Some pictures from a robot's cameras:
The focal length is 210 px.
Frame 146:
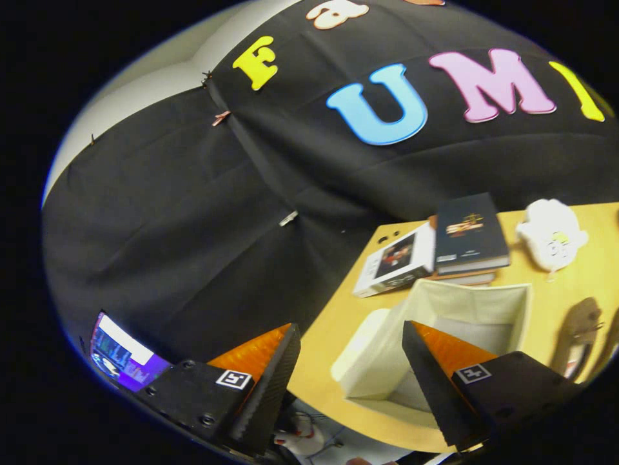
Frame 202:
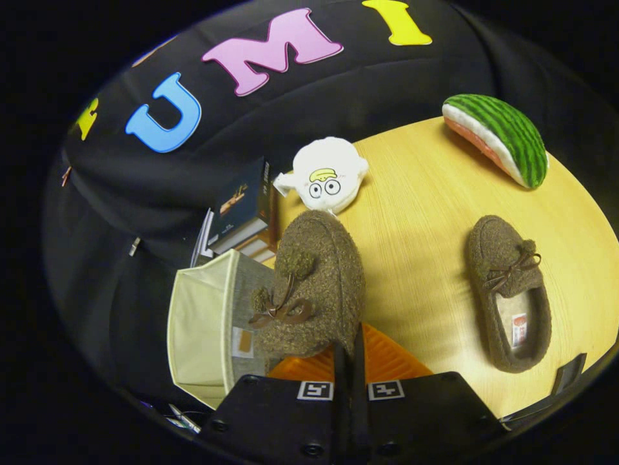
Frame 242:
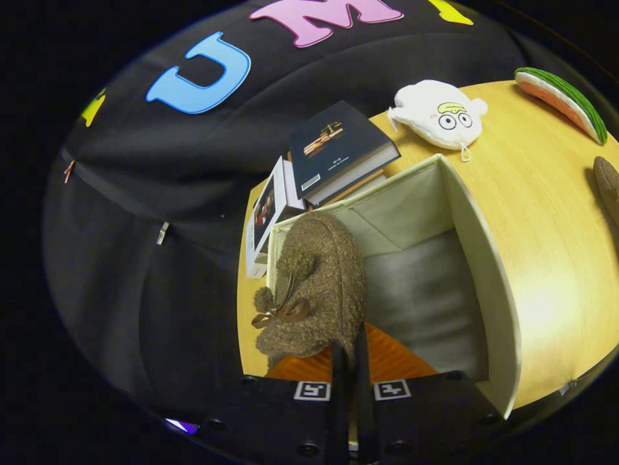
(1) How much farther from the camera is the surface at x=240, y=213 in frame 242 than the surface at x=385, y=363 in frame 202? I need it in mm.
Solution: 824 mm
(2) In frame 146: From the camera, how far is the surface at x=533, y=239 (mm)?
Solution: 250 mm
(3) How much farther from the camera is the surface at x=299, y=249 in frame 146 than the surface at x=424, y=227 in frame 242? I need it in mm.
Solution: 804 mm
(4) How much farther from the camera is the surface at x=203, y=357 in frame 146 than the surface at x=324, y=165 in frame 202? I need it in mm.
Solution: 264 mm
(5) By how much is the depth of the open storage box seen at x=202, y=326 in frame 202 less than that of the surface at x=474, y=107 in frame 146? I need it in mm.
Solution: 55 mm
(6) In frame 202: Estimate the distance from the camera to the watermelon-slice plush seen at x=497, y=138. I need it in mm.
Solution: 207 mm
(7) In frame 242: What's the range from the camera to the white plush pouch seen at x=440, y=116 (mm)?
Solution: 245 mm
